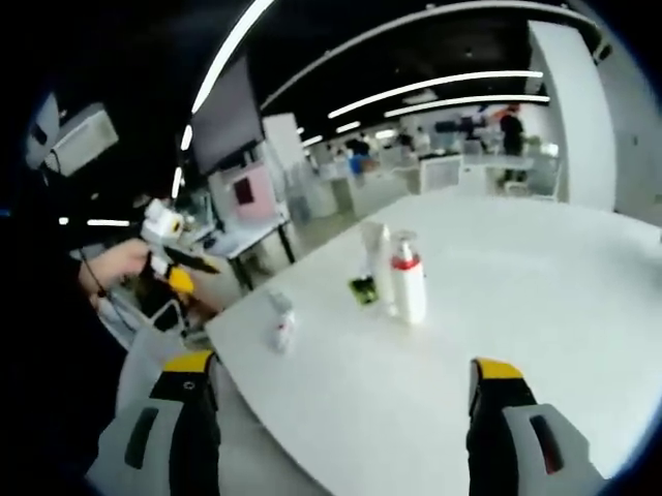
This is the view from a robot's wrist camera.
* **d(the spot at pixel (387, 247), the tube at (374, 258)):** 3.5 cm
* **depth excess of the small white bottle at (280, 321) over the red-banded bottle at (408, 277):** 11.1 cm
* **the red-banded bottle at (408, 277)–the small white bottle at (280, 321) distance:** 27.3 cm
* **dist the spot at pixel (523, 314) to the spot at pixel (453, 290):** 15.9 cm
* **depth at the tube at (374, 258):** 35.9 cm
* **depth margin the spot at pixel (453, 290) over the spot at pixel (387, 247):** 7.3 cm
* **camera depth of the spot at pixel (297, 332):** 42.6 cm
